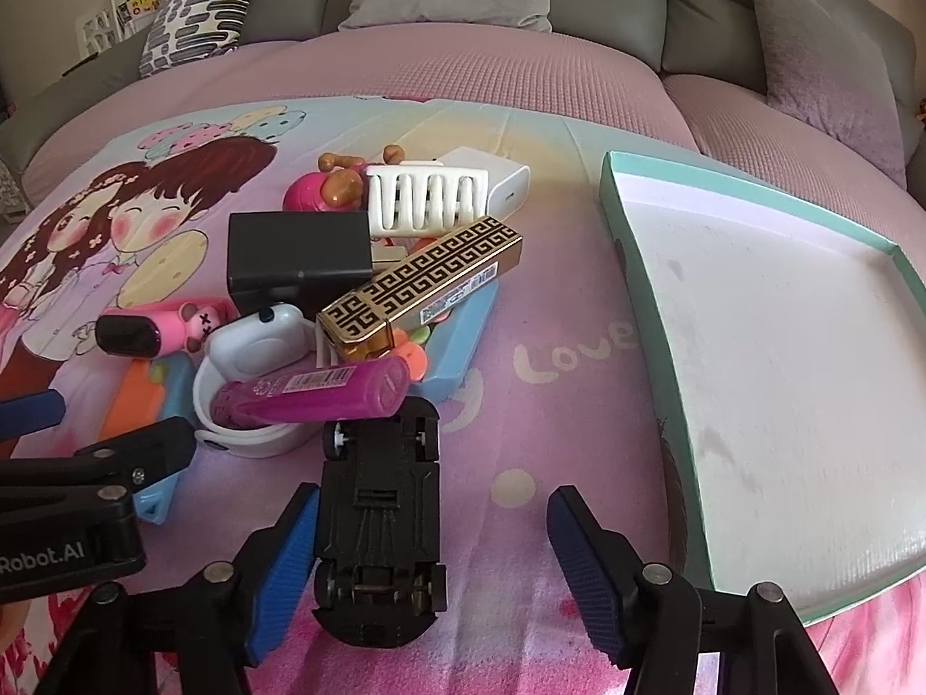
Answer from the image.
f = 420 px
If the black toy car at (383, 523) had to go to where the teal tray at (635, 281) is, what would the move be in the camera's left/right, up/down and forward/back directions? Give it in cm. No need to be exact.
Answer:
Right 10 centimetres; up 8 centimetres; forward 5 centimetres
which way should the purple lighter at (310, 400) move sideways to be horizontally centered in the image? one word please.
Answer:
Right
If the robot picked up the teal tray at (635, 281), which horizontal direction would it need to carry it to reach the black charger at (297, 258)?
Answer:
Left
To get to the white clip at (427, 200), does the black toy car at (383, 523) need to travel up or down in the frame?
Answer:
Up
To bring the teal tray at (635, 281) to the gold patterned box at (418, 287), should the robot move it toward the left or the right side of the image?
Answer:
Left
